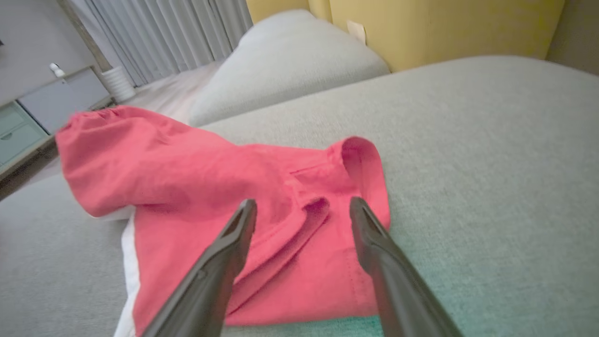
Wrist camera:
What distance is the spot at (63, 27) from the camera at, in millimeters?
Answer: about 2404 millimeters
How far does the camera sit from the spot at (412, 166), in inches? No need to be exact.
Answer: about 7 inches
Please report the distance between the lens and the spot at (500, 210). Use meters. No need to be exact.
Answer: about 0.15 meters
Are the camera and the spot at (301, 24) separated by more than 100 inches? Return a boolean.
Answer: false
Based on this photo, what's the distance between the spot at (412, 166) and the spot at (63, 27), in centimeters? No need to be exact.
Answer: about 396 centimeters
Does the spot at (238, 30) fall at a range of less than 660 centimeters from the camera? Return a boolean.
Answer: true
